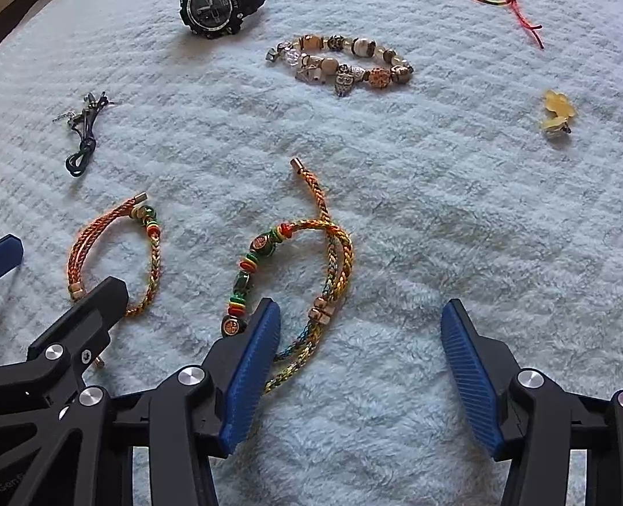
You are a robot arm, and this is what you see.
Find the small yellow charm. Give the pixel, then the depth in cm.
(558,114), 14.5 centimeters

